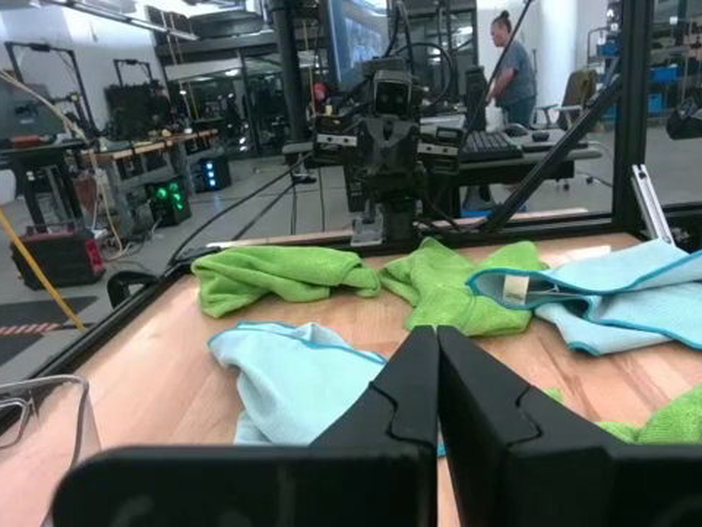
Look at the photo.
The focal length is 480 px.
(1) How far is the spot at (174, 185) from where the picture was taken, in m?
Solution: 4.682 metres
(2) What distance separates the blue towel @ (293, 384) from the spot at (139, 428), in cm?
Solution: 15.5 centimetres
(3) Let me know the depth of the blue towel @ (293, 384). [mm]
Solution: 371 millimetres
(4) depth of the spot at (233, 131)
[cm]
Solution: 521.9 centimetres
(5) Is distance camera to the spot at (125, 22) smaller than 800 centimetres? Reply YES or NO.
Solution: YES
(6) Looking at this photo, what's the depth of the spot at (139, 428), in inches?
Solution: 16.7 inches
